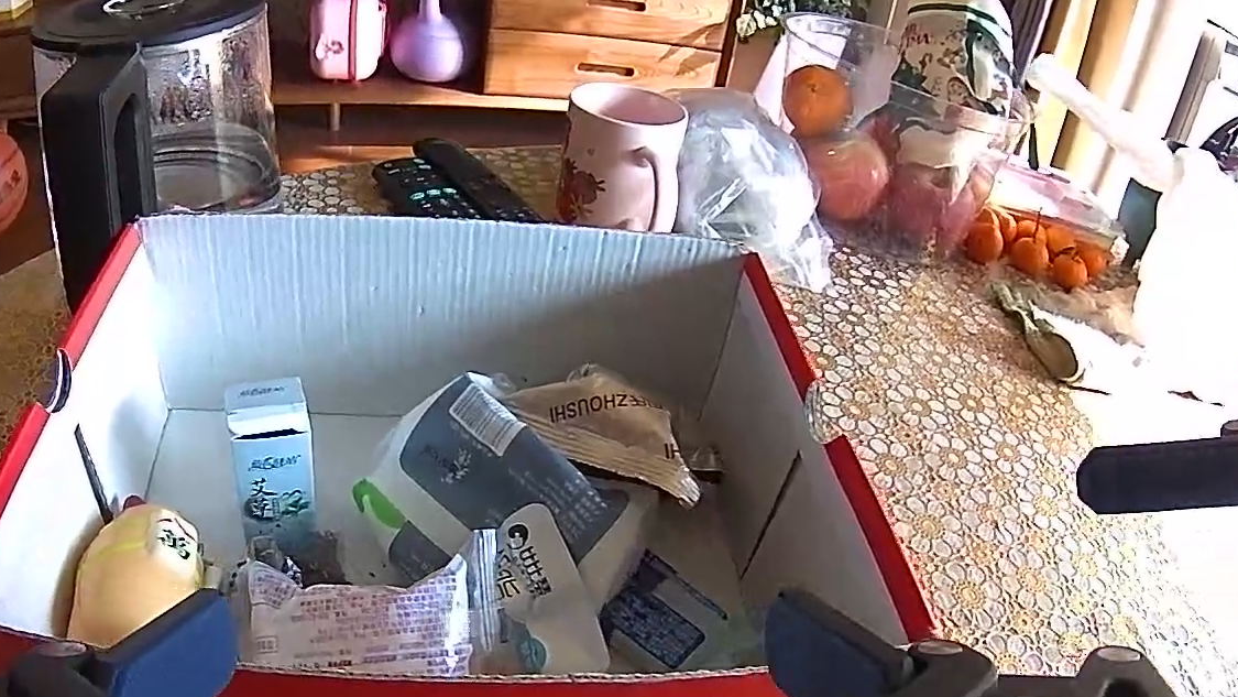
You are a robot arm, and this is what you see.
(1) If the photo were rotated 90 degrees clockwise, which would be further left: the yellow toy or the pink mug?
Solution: the yellow toy
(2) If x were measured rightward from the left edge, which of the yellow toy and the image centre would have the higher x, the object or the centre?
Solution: the centre
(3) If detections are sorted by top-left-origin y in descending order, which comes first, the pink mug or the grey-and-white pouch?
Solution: the grey-and-white pouch
